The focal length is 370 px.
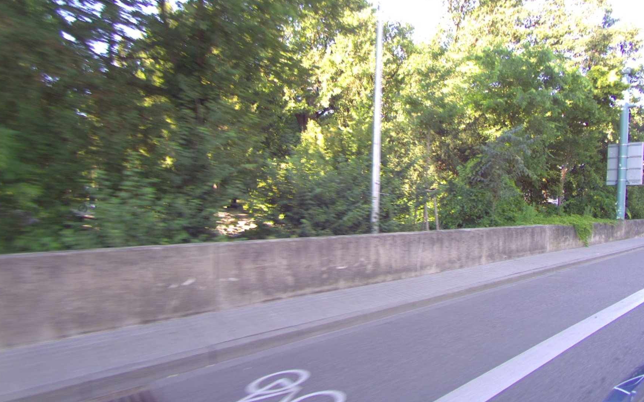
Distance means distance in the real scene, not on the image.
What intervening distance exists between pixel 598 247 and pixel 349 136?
8849 millimetres

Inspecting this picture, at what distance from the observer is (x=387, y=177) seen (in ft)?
30.7

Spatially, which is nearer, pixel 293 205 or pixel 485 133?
pixel 293 205

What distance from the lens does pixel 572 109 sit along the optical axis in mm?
15252

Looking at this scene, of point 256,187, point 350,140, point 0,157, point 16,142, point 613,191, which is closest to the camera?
point 0,157

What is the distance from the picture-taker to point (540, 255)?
955 centimetres

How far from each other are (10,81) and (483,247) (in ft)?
28.9

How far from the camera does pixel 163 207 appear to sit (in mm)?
5292

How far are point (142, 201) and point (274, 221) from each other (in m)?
2.22

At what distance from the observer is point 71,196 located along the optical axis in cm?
482

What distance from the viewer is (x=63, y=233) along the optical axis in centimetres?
463

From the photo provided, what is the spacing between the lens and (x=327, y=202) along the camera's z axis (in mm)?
6865

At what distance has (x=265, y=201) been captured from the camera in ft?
19.9

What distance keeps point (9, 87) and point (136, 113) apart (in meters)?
1.49

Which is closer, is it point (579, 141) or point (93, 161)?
point (93, 161)

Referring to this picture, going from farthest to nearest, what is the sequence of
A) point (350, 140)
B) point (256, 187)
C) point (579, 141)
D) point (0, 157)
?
point (579, 141) > point (350, 140) > point (256, 187) > point (0, 157)

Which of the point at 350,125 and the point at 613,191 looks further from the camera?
the point at 613,191

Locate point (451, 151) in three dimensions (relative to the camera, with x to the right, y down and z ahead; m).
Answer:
(4.82, -1.77, 13.59)

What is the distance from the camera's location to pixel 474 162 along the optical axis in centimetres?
1259

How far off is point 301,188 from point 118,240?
3.37 metres

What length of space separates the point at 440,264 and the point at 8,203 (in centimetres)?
677

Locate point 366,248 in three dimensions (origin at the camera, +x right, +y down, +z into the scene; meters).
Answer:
(0.74, 0.76, 6.02)

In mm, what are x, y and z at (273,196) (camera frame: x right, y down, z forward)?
(-797, -69, 6129)
